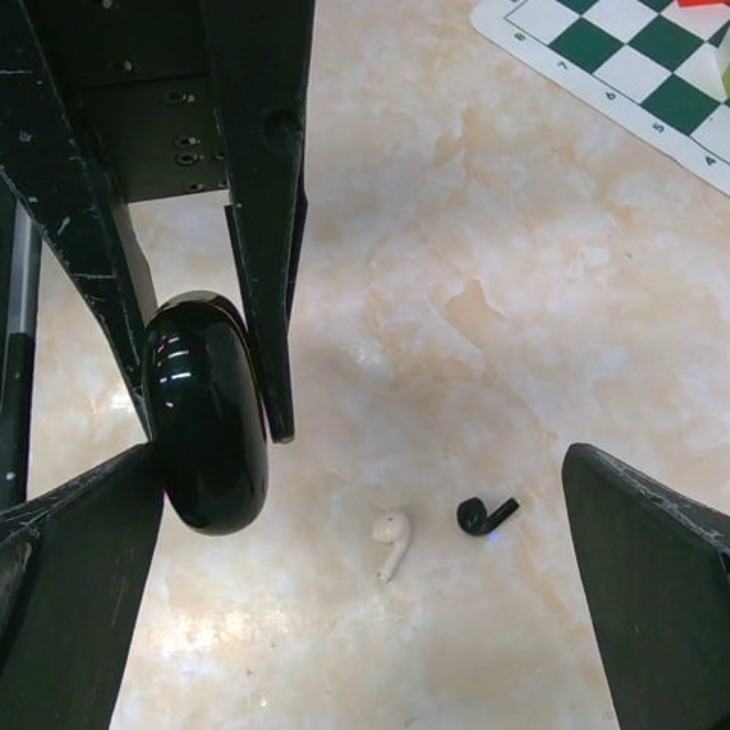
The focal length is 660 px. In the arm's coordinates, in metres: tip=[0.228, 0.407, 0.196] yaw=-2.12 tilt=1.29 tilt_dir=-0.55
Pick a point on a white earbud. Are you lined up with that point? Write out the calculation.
White earbud: pixel (390, 525)
Where the gripper would land, going straight down: (374, 566)
Error right in the picture ≈ 0.008 m
Error up in the picture ≈ 0.018 m
Picture right, in the arm's axes = (cos(yaw), sin(yaw)) = (cos(-2.12), sin(-2.12)) = (-0.522, -0.853)
Picture up, in the arm's axes = (-sin(yaw), cos(yaw)) = (0.853, -0.522)
Move = error right × picture right + error up × picture up = 0.008 × (-0.522, -0.853) + 0.018 × (0.853, -0.522) = (0.011, -0.016) m
Goal = tip + move = (0.228, 0.407) + (0.011, -0.016) = (0.239, 0.391) m
Distance to move = √(0.011² + (-0.016)²) = 0.019 m
Lined up (within 0.02 m)? 0.019 < 0.02, so yes
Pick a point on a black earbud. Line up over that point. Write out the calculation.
Black earbud: pixel (479, 525)
Where the gripper would land, going straight down: (374, 566)
Error right in the picture ≈ 0.050 m
Error up in the picture ≈ 0.018 m
Picture right, in the arm's axes = (cos(yaw), sin(yaw)) = (cos(-2.12), sin(-2.12)) = (-0.522, -0.853)
Picture up, in the arm's axes = (-sin(yaw), cos(yaw)) = (0.853, -0.522)
Move = error right × picture right + error up × picture up = 0.050 × (-0.522, -0.853) + 0.018 × (0.853, -0.522) = (-0.011, -0.052) m
Goal = tip + move = (0.228, 0.407) + (-0.011, -0.052) = (0.217, 0.355) m
Distance to move = √((-0.011)² + (-0.052)²) = 0.053 m
Lined up already (within 0.02 m)? 0.053 ≥ 0.02, so no
